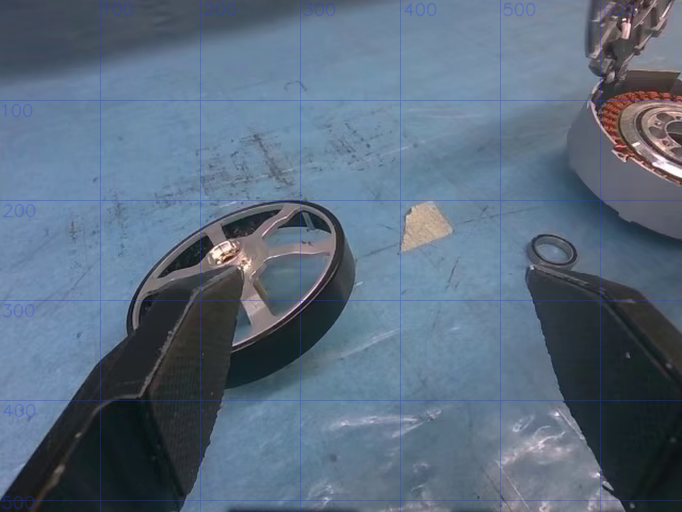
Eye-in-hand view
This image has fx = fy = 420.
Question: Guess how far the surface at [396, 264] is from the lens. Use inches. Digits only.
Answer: 7.3

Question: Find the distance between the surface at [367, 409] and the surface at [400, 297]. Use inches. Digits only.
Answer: 1.9

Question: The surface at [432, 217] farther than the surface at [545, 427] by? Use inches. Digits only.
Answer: 2.7

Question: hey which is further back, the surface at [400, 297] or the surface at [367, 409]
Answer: surface at [400, 297]

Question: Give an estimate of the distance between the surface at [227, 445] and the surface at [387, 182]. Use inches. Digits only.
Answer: 5.8

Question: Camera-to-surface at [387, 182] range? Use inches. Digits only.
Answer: 8.8

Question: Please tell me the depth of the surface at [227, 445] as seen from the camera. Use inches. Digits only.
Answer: 5.4

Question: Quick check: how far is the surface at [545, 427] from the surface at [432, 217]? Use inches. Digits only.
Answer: 4.1

